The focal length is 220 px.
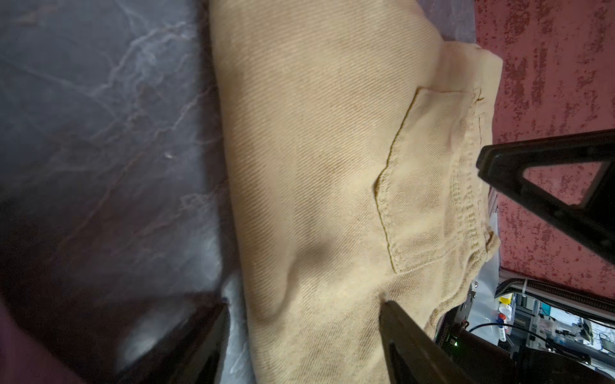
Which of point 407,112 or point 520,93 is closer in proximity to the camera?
point 407,112

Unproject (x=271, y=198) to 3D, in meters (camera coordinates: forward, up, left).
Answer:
(0.087, -0.003, 0.014)

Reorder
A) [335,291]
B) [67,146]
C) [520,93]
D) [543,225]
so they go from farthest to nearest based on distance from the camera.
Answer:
[543,225] > [520,93] > [335,291] > [67,146]

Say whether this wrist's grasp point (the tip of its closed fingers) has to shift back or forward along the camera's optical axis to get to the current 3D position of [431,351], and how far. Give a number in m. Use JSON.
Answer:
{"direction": "back", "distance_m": 0.029}

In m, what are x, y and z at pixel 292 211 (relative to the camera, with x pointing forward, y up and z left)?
(0.095, -0.009, 0.006)

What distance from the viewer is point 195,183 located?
85 mm

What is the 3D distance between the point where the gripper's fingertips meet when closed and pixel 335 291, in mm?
25

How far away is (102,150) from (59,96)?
0.016 metres

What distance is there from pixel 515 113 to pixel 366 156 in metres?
0.403

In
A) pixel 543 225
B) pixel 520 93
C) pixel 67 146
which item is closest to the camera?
pixel 67 146

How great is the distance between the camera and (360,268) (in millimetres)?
125

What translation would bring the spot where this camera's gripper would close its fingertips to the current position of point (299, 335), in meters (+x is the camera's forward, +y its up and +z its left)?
(0.008, -0.015, 0.003)

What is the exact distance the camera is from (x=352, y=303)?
0.127 m

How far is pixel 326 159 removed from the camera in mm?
99

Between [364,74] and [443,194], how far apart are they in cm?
12.4

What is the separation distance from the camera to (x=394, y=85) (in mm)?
118

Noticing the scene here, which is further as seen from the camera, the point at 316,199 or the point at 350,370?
the point at 350,370

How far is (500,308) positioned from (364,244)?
726 mm

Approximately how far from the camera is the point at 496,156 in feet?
0.348

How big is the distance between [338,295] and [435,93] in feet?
0.447

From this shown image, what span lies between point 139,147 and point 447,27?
28.3 cm

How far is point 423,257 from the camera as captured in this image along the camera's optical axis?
0.166 m

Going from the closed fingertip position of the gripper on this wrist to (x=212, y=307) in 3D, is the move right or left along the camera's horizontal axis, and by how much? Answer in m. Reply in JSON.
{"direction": "left", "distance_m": 0.041}

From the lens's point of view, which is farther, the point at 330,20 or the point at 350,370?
the point at 350,370

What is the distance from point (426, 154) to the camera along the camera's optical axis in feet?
0.498

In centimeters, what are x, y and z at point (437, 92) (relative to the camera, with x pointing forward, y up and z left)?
(14.6, 6.2, -8.9)

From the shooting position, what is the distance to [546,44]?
0.945 ft
